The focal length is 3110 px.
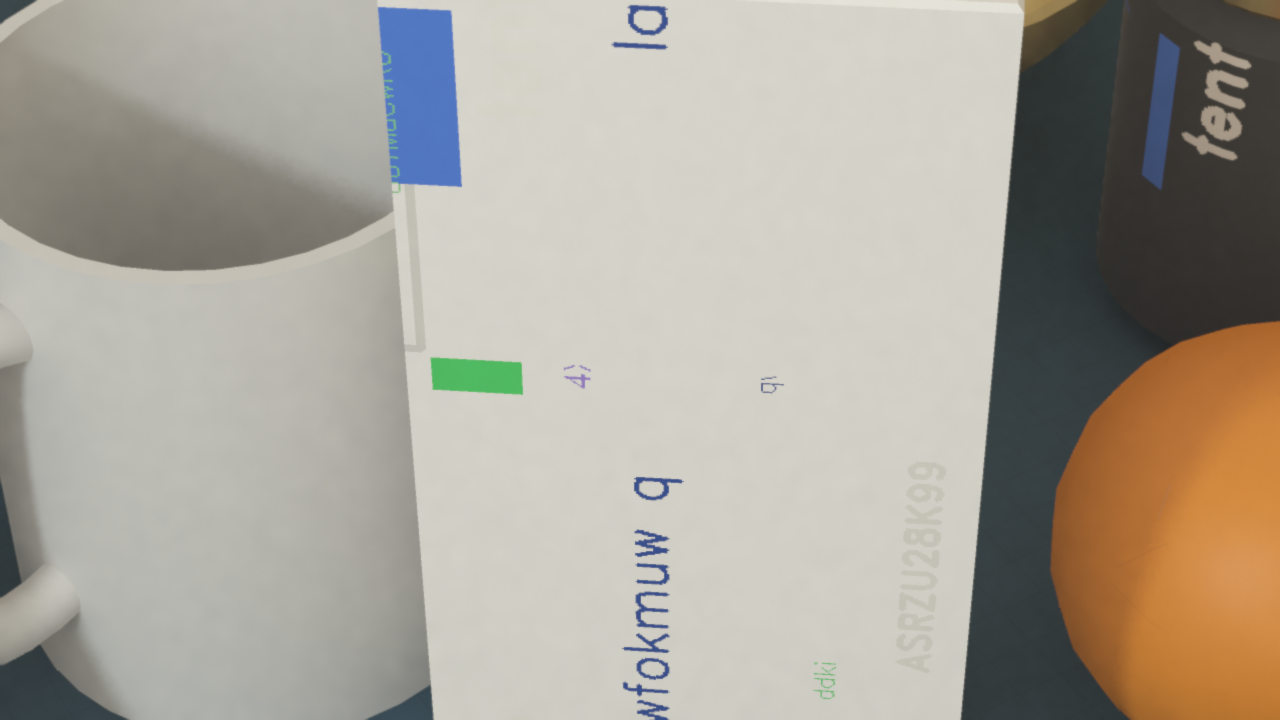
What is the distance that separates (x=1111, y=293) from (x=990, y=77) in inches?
9.28

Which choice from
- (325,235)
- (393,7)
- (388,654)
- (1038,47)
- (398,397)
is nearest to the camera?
(393,7)

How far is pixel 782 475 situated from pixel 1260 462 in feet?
0.321

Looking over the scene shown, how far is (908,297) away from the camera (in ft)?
1.263

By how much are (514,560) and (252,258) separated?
14.8cm

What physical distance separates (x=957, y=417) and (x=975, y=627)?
5.66 inches

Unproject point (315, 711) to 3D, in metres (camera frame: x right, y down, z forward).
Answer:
(-0.054, 0.058, 0.515)

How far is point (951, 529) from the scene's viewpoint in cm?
41.1

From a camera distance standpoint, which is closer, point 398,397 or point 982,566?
point 398,397

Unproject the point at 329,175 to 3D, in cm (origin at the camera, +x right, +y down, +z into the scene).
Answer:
(-5.4, -3.2, 53.9)

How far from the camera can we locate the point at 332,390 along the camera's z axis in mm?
471

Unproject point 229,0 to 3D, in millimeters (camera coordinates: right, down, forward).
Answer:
(-68, -60, 517)

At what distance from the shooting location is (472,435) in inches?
16.05

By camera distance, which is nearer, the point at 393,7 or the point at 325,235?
the point at 393,7

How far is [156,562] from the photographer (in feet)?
1.609

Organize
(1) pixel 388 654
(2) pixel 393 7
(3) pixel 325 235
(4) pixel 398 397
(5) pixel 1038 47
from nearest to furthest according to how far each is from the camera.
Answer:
(2) pixel 393 7, (4) pixel 398 397, (1) pixel 388 654, (3) pixel 325 235, (5) pixel 1038 47

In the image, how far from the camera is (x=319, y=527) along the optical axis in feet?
1.601

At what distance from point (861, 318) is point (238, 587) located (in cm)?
14.5

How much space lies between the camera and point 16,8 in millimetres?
675

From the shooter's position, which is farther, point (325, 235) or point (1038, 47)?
point (1038, 47)

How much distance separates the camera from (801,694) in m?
0.435

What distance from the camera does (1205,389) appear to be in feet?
1.581

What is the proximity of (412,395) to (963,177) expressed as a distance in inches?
3.15
